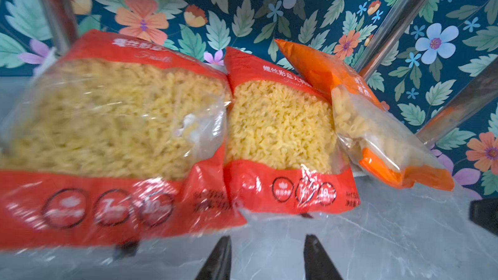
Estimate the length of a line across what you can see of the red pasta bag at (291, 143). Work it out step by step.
True size ~ 16.5 cm
Endpoints: (291, 73), (292, 213)
Apparent size = sqrt((292 - 291)**2 + (213 - 73)**2) = 140 px
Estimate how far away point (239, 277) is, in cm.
22.1
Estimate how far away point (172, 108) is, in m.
0.182
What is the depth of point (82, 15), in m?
0.290
